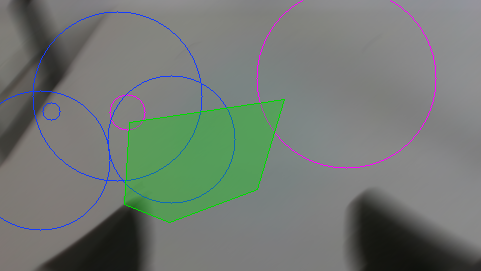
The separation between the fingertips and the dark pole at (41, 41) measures fifteen inches.
